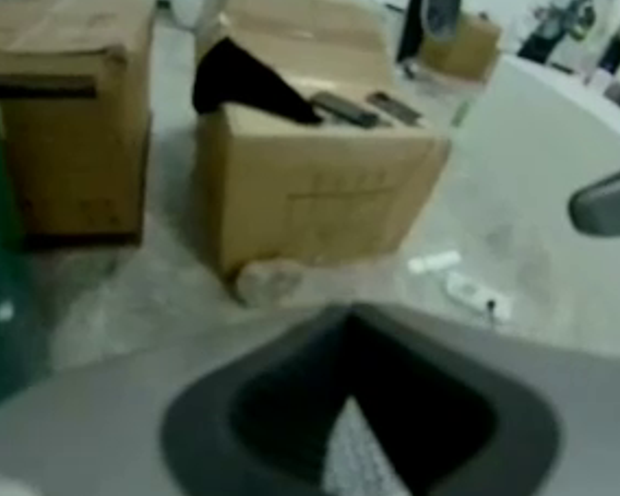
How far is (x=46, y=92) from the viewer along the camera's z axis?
46.0 cm

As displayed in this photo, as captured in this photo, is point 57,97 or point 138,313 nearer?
point 57,97

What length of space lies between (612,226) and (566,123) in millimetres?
1400

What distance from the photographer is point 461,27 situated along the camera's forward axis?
7.494 feet

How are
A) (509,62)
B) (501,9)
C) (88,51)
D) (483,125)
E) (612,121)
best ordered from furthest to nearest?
1. (501,9)
2. (483,125)
3. (509,62)
4. (612,121)
5. (88,51)

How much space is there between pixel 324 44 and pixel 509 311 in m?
0.993

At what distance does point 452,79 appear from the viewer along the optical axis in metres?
2.585

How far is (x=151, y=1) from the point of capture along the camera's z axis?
0.771 m

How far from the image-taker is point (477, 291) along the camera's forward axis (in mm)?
962

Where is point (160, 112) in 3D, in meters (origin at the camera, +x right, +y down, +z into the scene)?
(-0.661, -0.547, 1.276)

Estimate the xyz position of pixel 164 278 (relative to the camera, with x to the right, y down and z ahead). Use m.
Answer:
(-0.366, 0.089, 0.835)

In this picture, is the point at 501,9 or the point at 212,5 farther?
the point at 501,9

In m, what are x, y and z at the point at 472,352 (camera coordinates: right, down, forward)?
(0.036, 0.026, 0.072)

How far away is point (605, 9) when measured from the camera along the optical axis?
9.777 feet

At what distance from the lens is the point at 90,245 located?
2.673ft

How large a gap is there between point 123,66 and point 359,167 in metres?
0.506

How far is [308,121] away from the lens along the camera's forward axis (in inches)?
23.95

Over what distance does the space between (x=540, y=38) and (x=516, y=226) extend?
233.5cm

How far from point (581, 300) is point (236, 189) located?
1.274m

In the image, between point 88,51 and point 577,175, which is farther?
point 577,175

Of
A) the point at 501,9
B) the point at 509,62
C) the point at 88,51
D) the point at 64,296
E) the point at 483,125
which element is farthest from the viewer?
the point at 501,9

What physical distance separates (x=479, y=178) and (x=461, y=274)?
2.273ft

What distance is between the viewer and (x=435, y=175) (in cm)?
79.2
